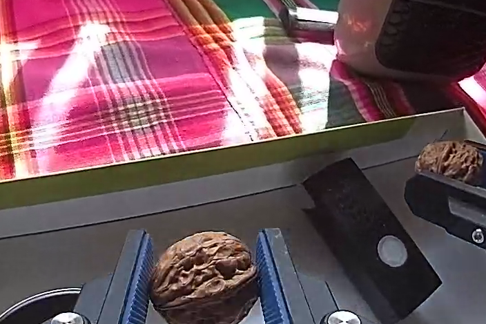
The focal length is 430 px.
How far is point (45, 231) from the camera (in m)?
0.148
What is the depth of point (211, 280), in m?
0.103
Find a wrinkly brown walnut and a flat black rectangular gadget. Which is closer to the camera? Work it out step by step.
Wrinkly brown walnut: at (205, 280), depth ≈ 10.4 cm
Flat black rectangular gadget: at (372, 241), depth ≈ 14.3 cm
Comparison: 10.4 < 14.3
Closer: wrinkly brown walnut
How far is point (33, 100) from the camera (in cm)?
19.0
